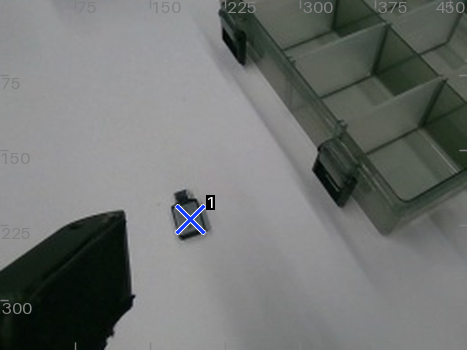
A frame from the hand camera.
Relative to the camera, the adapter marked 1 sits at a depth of 8in.
